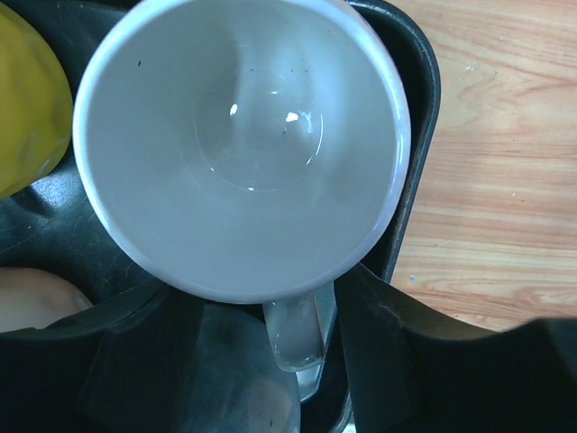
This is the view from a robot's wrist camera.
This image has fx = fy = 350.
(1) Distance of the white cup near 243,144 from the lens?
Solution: 0.142 m.
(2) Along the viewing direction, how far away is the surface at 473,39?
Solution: 0.153 m.
